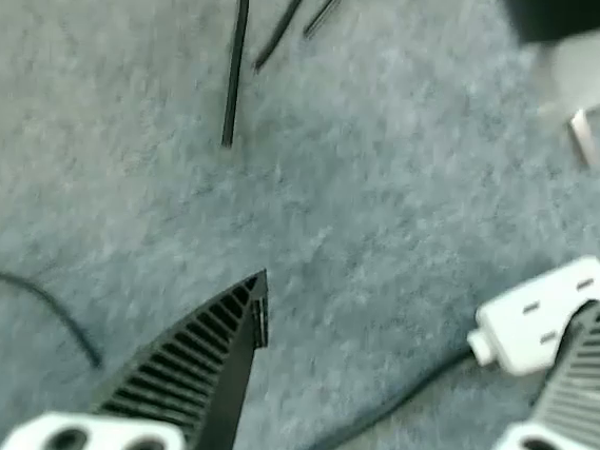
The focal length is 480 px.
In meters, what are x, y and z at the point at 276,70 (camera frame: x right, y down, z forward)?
(-0.013, -0.085, 0.258)

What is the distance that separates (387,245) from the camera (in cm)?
22.0

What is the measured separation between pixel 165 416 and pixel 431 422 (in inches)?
5.72

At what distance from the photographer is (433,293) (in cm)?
21.0

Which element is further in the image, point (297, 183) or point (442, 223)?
point (297, 183)

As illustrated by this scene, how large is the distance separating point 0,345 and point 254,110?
182 millimetres

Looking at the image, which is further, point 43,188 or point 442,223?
point 43,188

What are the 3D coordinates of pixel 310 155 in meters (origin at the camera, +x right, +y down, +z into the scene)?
(0.005, -0.035, 0.240)

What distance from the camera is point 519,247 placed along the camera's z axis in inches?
8.17

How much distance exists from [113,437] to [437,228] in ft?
0.57

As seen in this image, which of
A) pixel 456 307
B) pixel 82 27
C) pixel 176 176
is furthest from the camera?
pixel 82 27

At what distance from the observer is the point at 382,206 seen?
225 millimetres

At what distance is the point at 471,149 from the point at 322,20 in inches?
4.28

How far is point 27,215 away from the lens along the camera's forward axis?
0.27m

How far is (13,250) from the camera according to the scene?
0.26 metres

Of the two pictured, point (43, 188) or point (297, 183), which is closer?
point (297, 183)

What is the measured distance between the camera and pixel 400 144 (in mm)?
231

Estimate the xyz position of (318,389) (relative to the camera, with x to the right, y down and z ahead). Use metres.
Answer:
(0.008, 0.071, 0.209)

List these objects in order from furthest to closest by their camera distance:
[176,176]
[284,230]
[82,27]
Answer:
[82,27] > [176,176] > [284,230]

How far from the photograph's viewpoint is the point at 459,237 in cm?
21.4

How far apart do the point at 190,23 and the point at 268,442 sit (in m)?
0.23

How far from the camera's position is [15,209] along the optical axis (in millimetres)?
271

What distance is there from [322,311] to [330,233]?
37 mm
